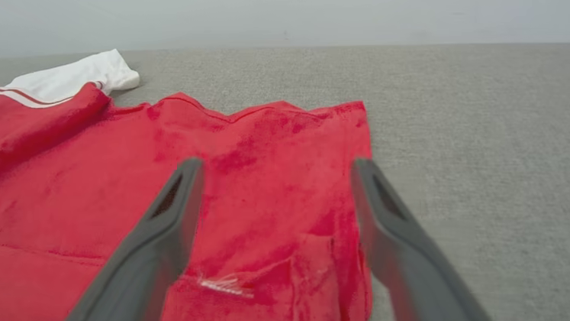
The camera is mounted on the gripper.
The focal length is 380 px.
Query: Depth of the spot at column 477, row 283 from the viewer?
a. 18 centimeters
b. 30 centimeters
Result: a. 18 centimeters
Query: Looking at this photo, is the spot at column 209, row 129 or the spot at column 306, row 290 farther from where the picture was taken?
a. the spot at column 306, row 290
b. the spot at column 209, row 129
Result: b. the spot at column 209, row 129
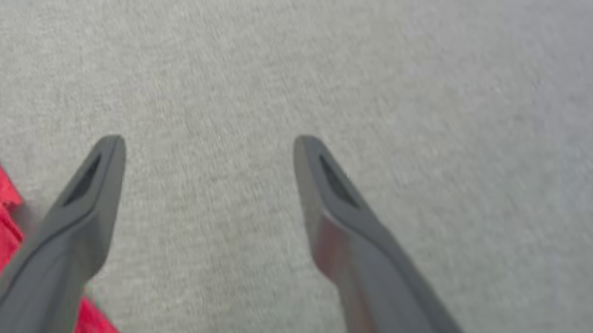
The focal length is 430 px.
Query: Depth of the spot at column 563, row 34 from the viewer?
a. 38 centimeters
b. 24 centimeters
Result: b. 24 centimeters
Query: Looking at this photo, is the spot at column 171, row 52 or the spot at column 188, row 251 farther from where the picture was taken?
a. the spot at column 188, row 251
b. the spot at column 171, row 52
Result: b. the spot at column 171, row 52
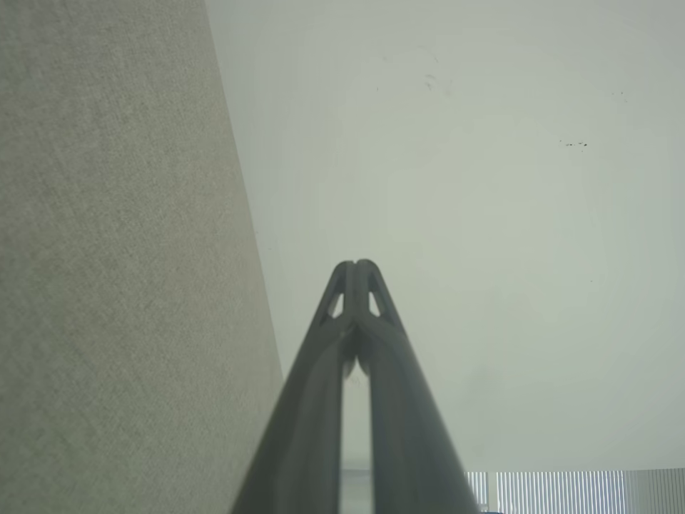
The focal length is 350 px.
Query: Depth of the spot at column 628, row 284 from the viewer?
a. 100 centimeters
b. 242 centimeters
c. 64 centimeters
d. 155 centimeters
Result: c. 64 centimeters
Query: Looking at this photo, is the spot at column 514, row 369 or the spot at column 392, row 36 farther from where the picture was taken?
a. the spot at column 514, row 369
b. the spot at column 392, row 36
Result: a. the spot at column 514, row 369
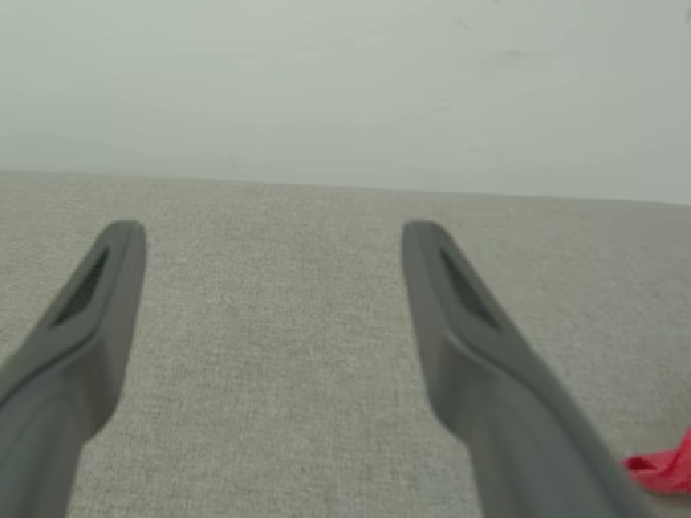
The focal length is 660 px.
Query: Depth of the spot at column 606, row 3 from the viewer?
a. 59 centimeters
b. 159 centimeters
c. 97 centimeters
d. 262 centimeters
Result: a. 59 centimeters
Query: Looking at this photo, is the spot at column 336, row 24 or the spot at column 318, row 220 farther from where the picture was taken?
a. the spot at column 318, row 220
b. the spot at column 336, row 24
Result: b. the spot at column 336, row 24
